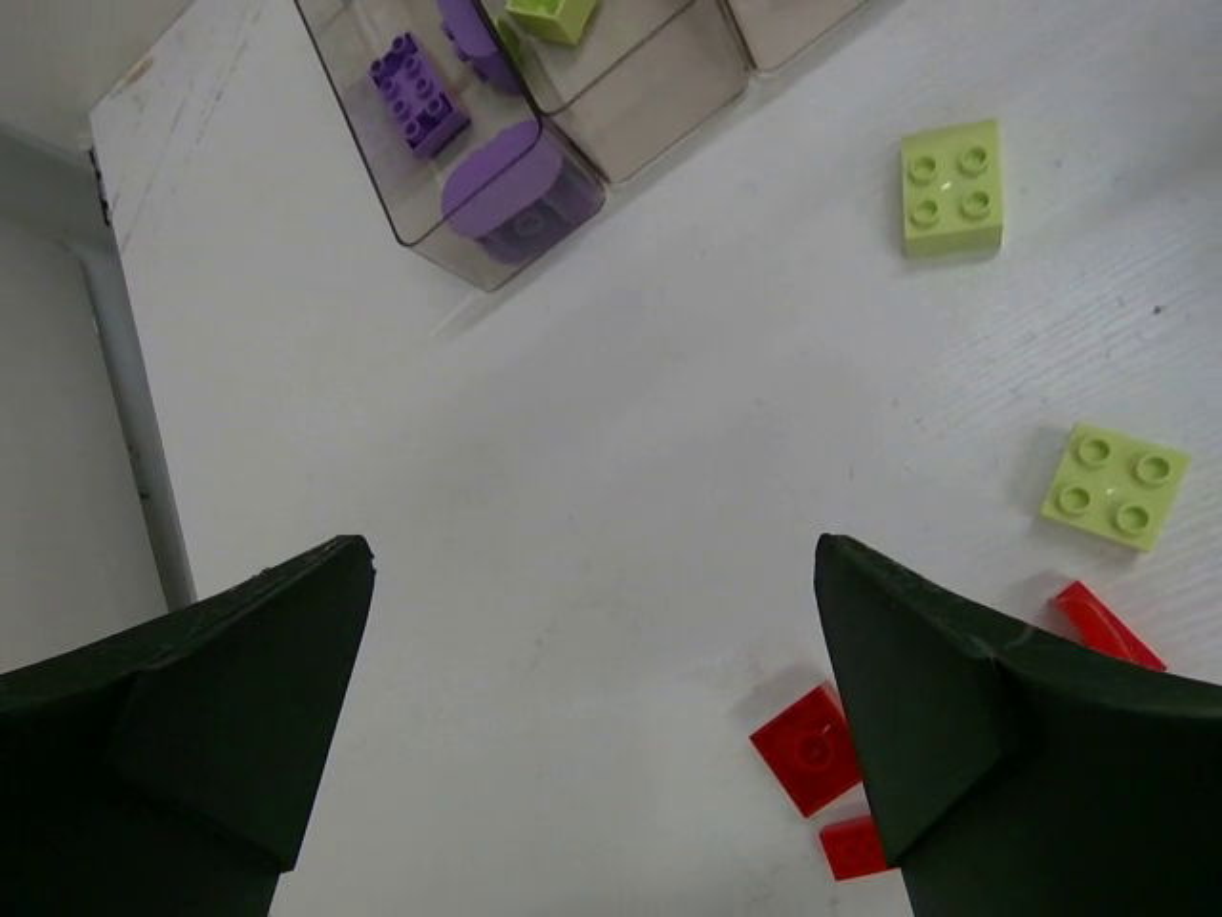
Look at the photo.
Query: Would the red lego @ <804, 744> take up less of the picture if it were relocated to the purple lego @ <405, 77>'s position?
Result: Yes.
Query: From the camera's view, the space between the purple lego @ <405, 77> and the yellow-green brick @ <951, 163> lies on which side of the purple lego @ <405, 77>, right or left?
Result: Right.
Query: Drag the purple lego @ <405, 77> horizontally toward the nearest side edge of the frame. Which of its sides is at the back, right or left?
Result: Right.
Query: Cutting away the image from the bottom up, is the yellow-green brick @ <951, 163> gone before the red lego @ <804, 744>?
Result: No.
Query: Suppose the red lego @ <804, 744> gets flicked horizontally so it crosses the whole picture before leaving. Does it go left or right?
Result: Left.
